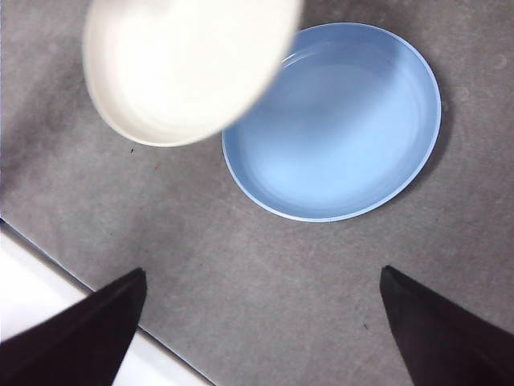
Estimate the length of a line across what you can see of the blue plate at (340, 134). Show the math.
Physical size ≈ 19.3 cm
Edge pixels: (274, 213), (405, 41)
Size in pixels = √((405 - 274)² + (213 - 41)²) = 216 px
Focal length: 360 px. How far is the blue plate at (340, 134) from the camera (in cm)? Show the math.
Depth = focal length × physical size / size in pixels = 360 × 19.3 / 216 = 32.2 cm
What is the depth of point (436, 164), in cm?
31.4
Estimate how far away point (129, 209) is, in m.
0.40
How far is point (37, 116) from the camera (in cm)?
49.7
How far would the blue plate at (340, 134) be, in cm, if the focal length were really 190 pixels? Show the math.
Depth = focal length × physical size / size in pixels = 190 × 19.3 / 216 = 17.0 cm
